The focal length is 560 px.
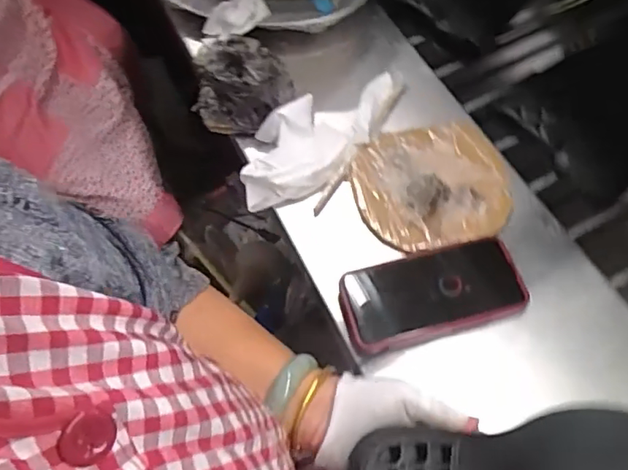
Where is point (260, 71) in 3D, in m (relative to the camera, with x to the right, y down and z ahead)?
(-0.057, -0.174, 0.591)

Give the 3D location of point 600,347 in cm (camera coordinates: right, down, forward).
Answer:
(25.5, 10.1, 49.5)

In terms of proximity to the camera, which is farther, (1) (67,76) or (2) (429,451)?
(1) (67,76)

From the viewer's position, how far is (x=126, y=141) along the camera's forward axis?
3.309ft

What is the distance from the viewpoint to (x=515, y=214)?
0.570 metres

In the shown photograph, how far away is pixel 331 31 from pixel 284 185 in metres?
0.265

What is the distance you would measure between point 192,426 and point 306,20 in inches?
21.25

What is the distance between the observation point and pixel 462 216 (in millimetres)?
548

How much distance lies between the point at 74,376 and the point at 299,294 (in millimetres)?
627

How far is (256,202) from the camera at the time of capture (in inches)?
23.05

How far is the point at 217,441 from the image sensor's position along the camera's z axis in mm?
290

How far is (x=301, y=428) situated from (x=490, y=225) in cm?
27.3

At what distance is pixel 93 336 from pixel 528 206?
0.467m

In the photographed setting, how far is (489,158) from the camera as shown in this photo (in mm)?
594

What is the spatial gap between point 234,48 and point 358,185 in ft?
0.652

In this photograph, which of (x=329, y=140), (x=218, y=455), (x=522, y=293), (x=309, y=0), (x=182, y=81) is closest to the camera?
(x=218, y=455)

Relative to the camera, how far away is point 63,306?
245 mm

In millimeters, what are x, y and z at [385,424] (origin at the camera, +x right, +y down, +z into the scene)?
(52, 137, 402)

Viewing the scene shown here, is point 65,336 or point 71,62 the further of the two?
point 71,62

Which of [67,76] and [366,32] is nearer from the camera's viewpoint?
[366,32]

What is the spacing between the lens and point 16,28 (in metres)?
0.927

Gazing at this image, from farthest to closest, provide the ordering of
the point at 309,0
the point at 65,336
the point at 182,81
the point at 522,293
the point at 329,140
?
the point at 182,81, the point at 309,0, the point at 329,140, the point at 522,293, the point at 65,336

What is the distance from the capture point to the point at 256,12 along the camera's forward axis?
67.5cm
